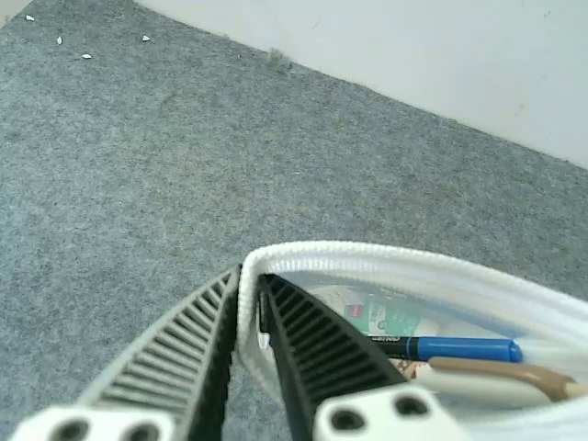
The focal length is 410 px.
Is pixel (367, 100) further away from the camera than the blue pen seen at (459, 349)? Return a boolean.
true
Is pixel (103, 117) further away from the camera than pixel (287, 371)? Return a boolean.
true
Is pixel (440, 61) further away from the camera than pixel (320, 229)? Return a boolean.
true
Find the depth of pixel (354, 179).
I'd estimate 352 millimetres.
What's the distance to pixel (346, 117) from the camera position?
About 386 millimetres.
